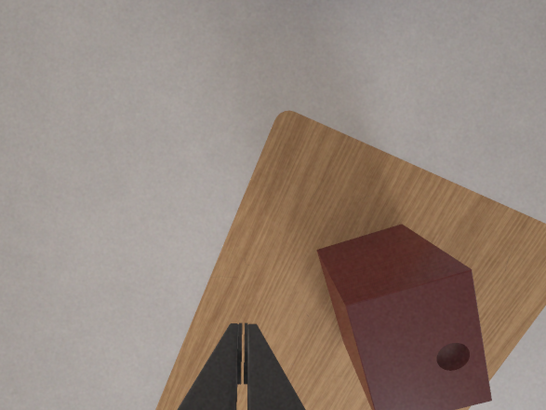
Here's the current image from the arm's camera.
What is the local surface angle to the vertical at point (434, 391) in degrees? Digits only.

90

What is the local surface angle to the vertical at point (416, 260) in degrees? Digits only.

0

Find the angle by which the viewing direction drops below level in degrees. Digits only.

78

